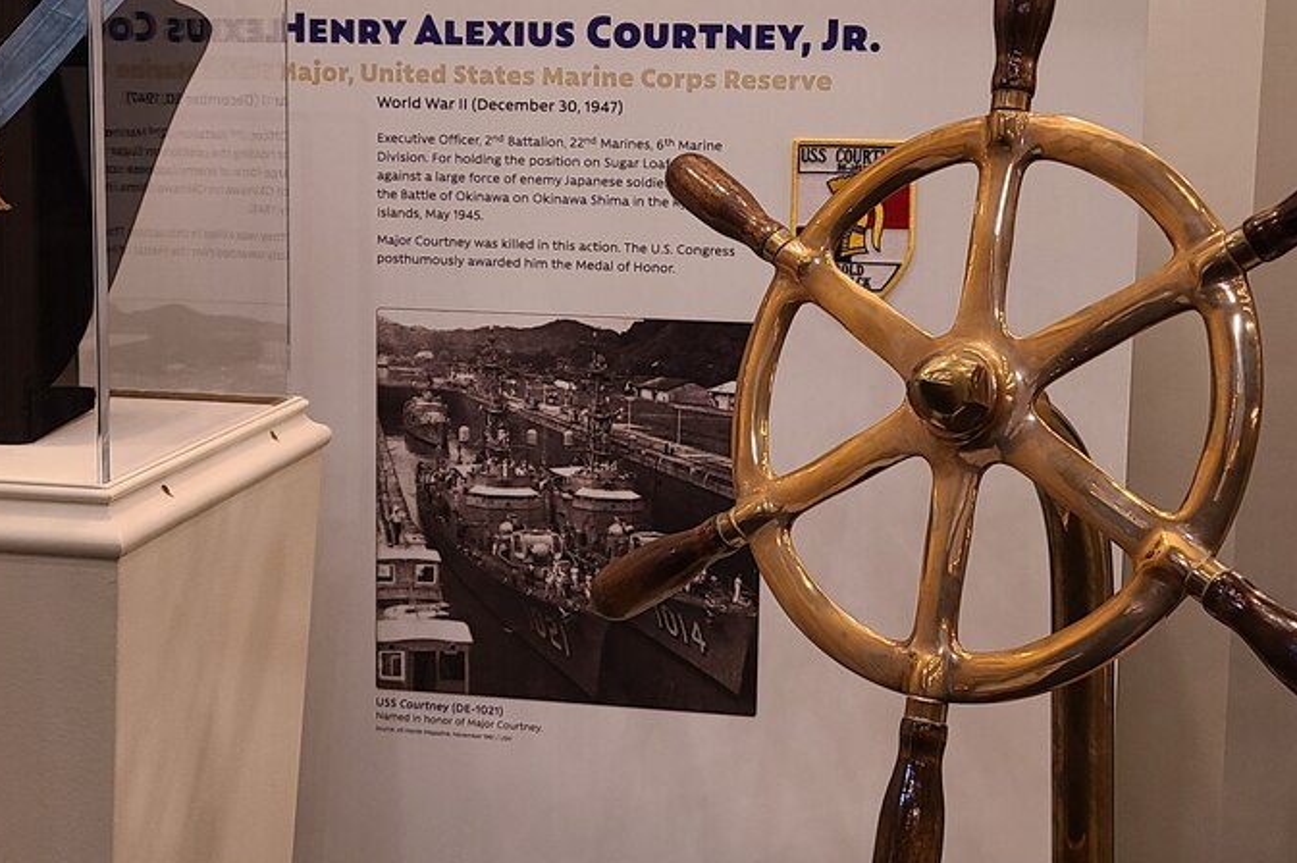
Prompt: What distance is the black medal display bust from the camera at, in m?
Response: 1.60 m

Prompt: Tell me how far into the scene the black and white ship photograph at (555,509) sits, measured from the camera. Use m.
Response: 1.94 m

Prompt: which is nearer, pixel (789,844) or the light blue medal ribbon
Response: The light blue medal ribbon

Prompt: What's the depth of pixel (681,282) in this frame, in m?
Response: 1.91 m

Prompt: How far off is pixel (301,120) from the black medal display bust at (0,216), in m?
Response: 0.40 m

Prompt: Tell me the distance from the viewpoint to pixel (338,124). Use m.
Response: 1.96 m

